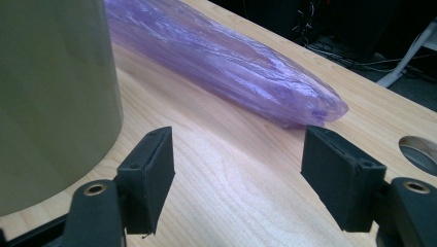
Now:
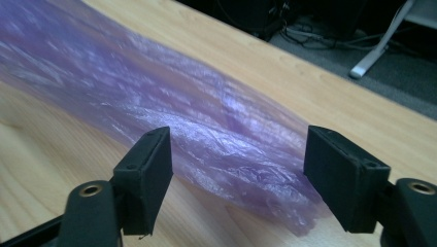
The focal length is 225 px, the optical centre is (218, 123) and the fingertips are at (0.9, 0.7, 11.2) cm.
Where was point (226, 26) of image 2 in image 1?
[263, 28]
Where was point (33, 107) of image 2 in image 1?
[139, 64]
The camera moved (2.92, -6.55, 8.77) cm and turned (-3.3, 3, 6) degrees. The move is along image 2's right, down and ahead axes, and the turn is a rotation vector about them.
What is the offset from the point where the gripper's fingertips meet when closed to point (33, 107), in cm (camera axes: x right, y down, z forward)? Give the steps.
Match in image 1: (139, 64)
Lens distortion: small
Without the rotation = (139, 64) rotated by (3.3, -3, -6) degrees = (117, 58)
Shift in x = 117 - 33 = 84 px
Pixels from centre = 117 - 218 = -101 px
Depth = (focal length · move right - pixels from centre · move ahead) / shift = (225 · 2.92 - (-101) · 8.77) / 84 = (657 - (-885.77)) / 84 = 1542.77 / 84 = 18.4 cm
Right of the camera ≈ -15.3 cm
Down from the camera ≈ -1.3 cm
Offset = (right, down, depth) - fingertips = (-15.3, -1.3, 18.4) - (0.9, 0.7, 11.2) = (-16.2, -2.0, 7.2) cm
Between the fingers? no
